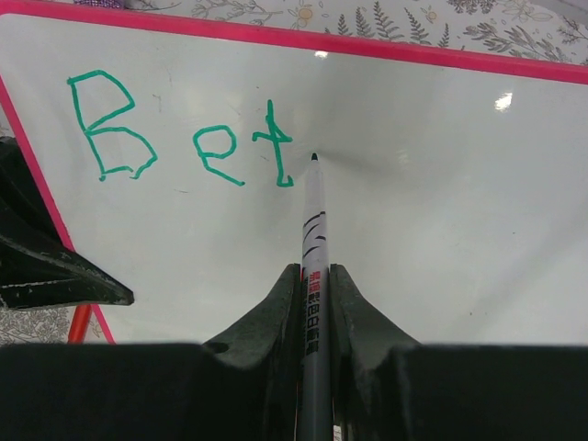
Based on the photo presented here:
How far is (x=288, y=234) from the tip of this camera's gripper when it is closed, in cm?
7.5

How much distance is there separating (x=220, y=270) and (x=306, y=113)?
12.0 centimetres

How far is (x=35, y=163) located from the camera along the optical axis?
226mm

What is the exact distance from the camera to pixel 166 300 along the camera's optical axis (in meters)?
0.281

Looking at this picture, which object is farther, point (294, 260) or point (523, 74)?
point (294, 260)

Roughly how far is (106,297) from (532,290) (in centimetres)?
27.4

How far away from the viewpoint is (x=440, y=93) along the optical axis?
0.530 ft

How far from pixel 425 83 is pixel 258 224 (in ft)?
0.368

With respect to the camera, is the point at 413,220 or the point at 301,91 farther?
the point at 413,220

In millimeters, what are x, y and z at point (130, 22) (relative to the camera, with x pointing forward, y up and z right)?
(166, 81, -66)

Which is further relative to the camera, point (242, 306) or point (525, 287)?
point (242, 306)

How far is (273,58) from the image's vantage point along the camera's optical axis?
166mm

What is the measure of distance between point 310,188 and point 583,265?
0.510 feet

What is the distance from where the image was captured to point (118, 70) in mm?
182

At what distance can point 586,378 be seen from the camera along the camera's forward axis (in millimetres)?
30

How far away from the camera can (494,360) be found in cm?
3.2

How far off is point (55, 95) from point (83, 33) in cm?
3.8

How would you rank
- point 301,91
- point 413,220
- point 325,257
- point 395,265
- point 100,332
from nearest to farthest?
point 325,257
point 301,91
point 413,220
point 395,265
point 100,332

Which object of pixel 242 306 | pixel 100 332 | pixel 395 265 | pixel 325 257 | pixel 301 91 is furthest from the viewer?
pixel 100 332

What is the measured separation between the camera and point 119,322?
0.308m

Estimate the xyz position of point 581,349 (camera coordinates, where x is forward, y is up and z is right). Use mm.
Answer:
(32, -11, 24)

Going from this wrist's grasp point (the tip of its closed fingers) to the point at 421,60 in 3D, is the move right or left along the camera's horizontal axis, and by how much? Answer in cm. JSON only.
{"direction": "right", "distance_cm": 4.2}

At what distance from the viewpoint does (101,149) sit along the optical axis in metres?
0.211

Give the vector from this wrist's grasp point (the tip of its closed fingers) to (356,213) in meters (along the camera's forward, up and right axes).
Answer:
(0.056, 0.024, 0.024)

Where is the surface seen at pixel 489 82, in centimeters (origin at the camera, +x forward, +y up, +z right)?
(15.5, 5.6, 7.9)

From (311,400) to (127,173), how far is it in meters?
0.170

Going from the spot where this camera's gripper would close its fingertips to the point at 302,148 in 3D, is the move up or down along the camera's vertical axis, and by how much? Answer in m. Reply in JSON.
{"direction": "up", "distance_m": 0.054}
